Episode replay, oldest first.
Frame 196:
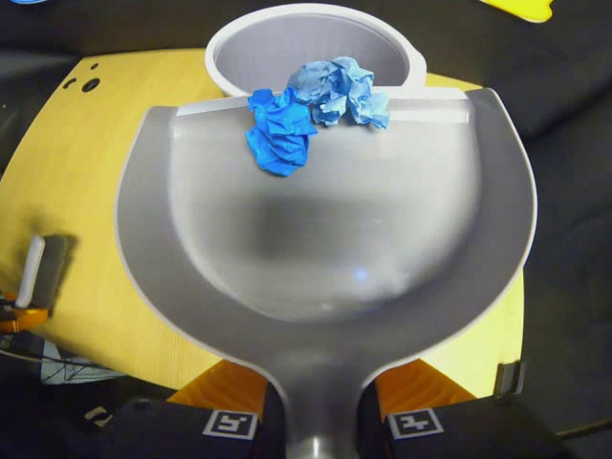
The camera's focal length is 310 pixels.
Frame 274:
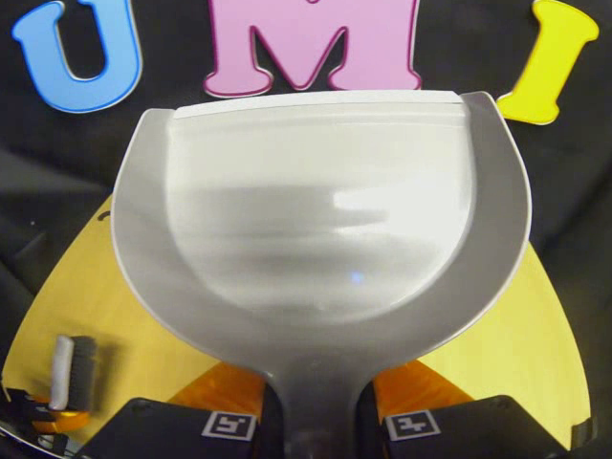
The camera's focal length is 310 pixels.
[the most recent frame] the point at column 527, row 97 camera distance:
364 mm
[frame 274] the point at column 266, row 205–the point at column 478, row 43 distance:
418 mm
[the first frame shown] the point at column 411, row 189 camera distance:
145 mm
